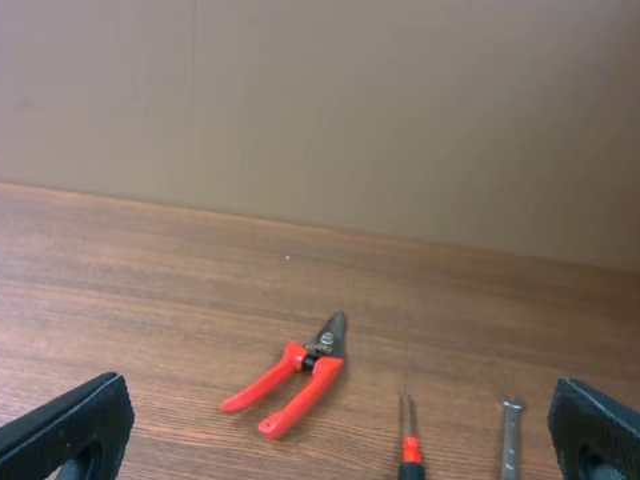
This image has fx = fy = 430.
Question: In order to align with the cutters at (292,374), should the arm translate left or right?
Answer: left

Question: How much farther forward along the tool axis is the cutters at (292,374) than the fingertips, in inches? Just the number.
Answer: 8.3

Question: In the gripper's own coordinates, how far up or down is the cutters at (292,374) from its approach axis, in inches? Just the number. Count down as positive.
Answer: 7.2

